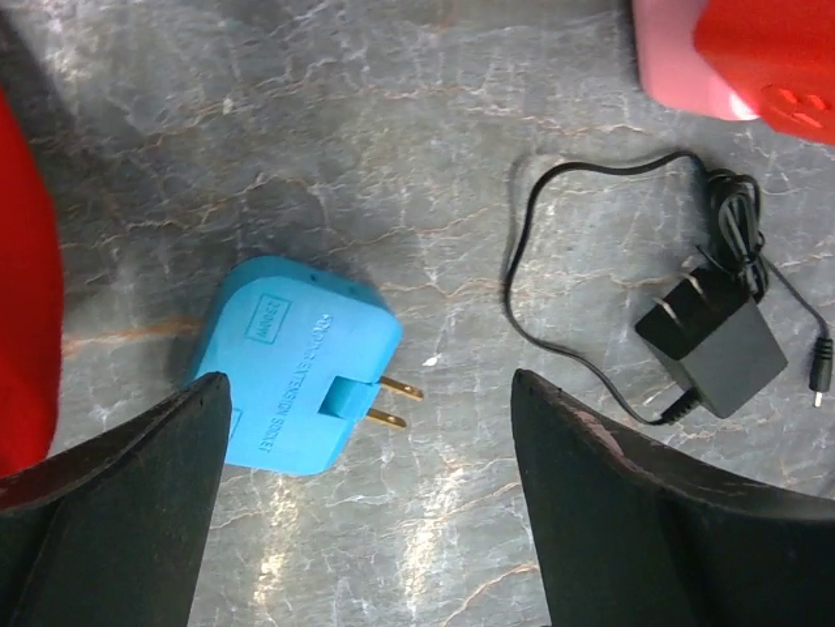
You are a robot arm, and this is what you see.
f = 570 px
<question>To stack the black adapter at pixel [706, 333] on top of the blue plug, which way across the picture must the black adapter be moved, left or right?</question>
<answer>left</answer>
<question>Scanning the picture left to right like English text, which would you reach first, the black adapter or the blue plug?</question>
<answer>the blue plug</answer>
